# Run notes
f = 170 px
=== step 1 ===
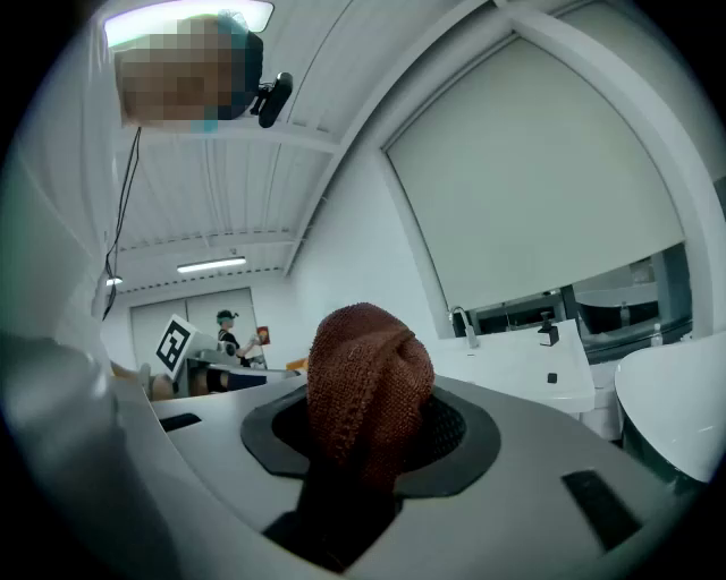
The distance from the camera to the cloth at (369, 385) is 6.1 centimetres.
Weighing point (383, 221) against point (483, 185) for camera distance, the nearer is point (483, 185).
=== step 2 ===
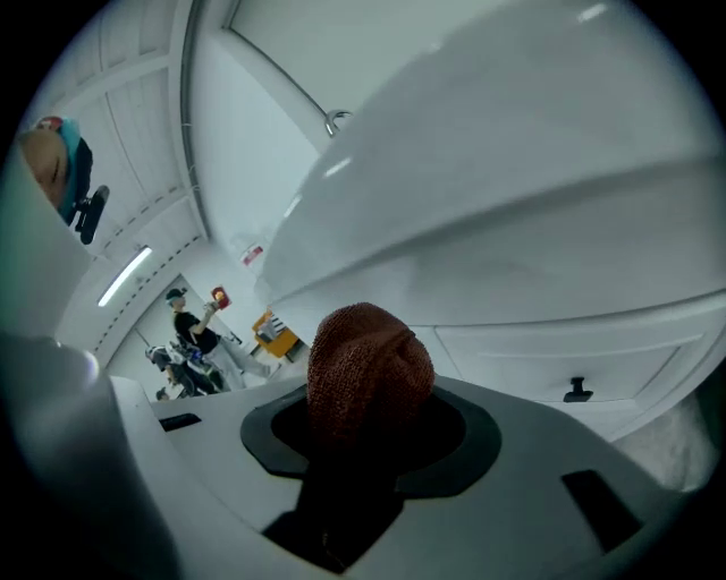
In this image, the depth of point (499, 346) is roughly 11.1 centimetres.
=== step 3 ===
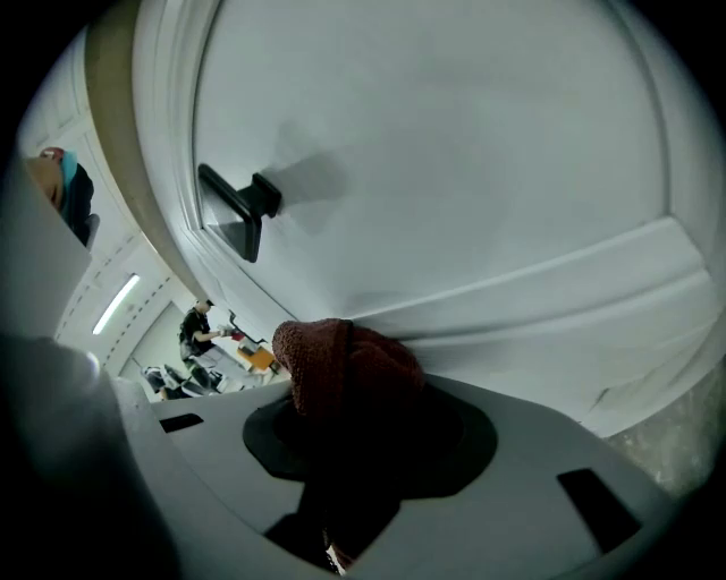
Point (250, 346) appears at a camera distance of 161.5 centimetres.
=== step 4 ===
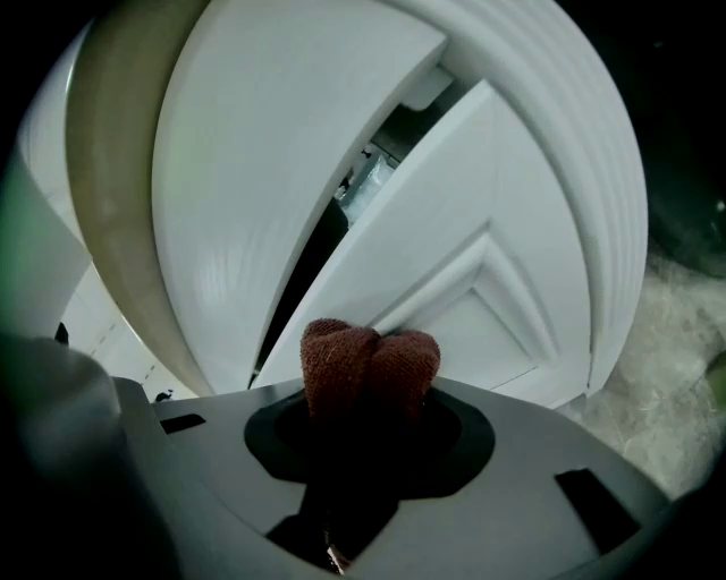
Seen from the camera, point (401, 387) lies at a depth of 6.6 centimetres.
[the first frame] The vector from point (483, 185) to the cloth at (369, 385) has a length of 120.2 centimetres.
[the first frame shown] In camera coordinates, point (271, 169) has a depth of 156.9 centimetres.
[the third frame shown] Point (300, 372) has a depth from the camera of 6.7 centimetres.
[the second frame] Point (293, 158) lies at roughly 63.1 centimetres from the camera.
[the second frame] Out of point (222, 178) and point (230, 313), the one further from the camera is point (230, 313).
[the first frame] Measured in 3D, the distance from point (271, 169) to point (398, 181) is 144.3 centimetres.
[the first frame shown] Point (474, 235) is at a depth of 92.0 centimetres.
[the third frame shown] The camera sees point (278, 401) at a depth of 6.4 centimetres.
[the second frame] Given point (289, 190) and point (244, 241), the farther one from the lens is point (244, 241).
